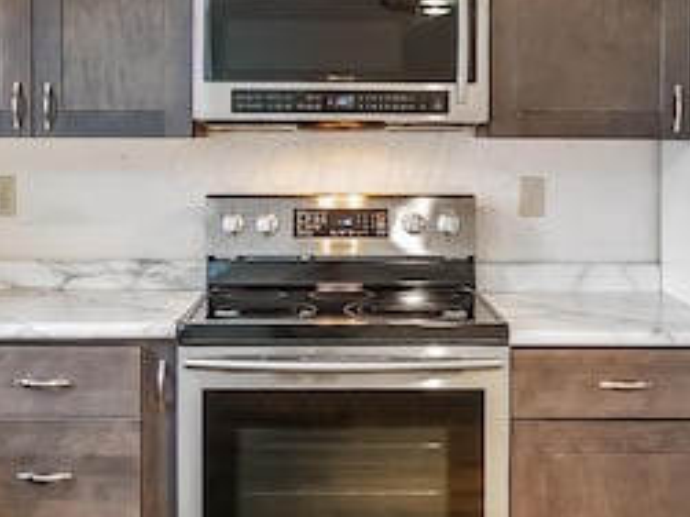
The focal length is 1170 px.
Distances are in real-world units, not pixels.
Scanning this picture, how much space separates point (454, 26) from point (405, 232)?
573 mm

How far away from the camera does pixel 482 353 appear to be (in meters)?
2.60

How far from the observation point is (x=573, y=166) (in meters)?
3.24

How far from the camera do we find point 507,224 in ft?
10.7

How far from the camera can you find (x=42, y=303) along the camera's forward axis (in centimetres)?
293

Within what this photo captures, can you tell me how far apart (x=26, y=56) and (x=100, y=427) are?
93 centimetres

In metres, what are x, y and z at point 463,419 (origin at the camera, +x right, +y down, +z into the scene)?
(0.26, 0.35, 2.62)

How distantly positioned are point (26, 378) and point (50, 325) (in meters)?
0.13

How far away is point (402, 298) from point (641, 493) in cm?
77

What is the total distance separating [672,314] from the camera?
2853 mm

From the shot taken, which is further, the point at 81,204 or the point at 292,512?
the point at 81,204

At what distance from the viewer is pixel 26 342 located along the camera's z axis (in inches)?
103

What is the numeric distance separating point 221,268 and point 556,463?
39.5 inches

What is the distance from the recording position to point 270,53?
9.24 ft

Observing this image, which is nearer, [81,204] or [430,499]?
[430,499]

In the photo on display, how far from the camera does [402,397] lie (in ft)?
8.58

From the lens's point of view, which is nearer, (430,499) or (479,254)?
(430,499)

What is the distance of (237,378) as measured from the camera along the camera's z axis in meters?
2.60

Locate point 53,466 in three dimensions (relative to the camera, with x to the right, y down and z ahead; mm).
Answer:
(-650, 459, 2657)

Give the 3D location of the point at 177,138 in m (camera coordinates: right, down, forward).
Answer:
(-0.44, -0.31, 3.06)

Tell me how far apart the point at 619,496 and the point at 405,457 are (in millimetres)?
490
